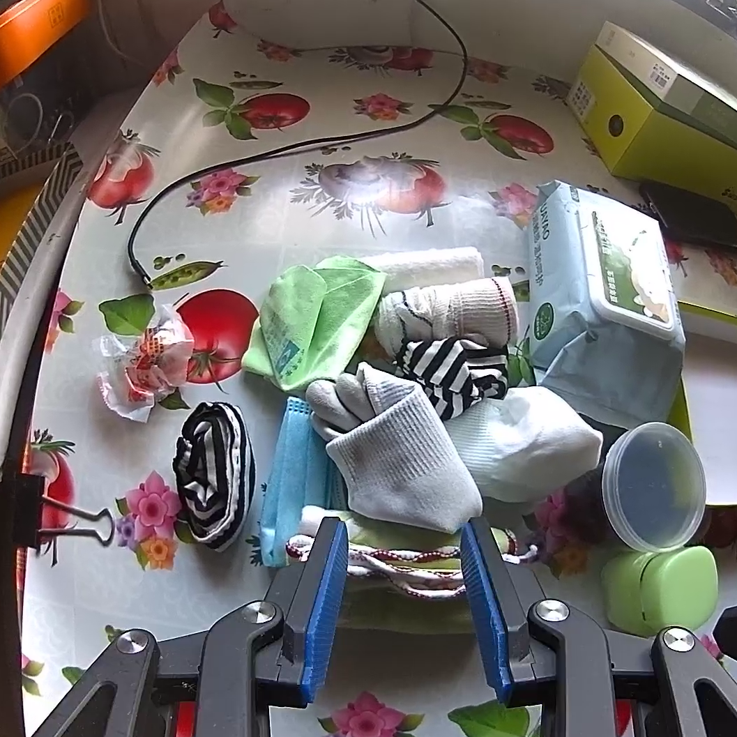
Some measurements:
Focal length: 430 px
Prompt: To bring the blue face mask toward the white sock located at (528, 441), should the gripper drag it rightward in the image?
Response: yes

Prompt: Counting items across the picture from one side, which side, left or right, should you count from for the crumpled wrapper to be counted after the blue face mask?
Response: right

Prompt: Which way would a fan aimed from the crumpled wrapper at the white sock located at (528, 441) push the air, left or right as seen by the camera?
Response: right

Prompt: Going by the picture, should the rolled striped sock located at (215, 475) be shifted left or right to make it less off-centre?
Response: right

